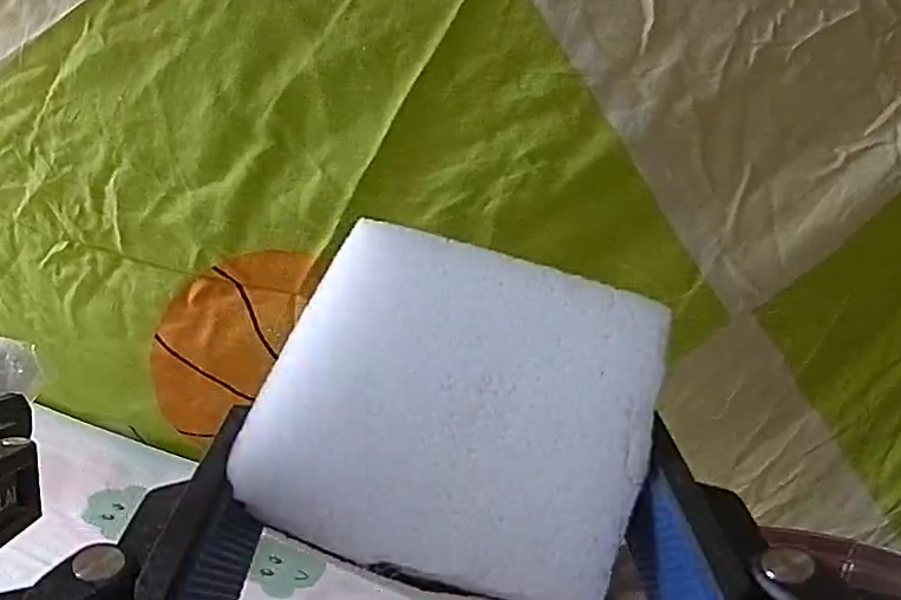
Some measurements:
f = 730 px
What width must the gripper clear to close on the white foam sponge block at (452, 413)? Somewhere near 5.8 cm.
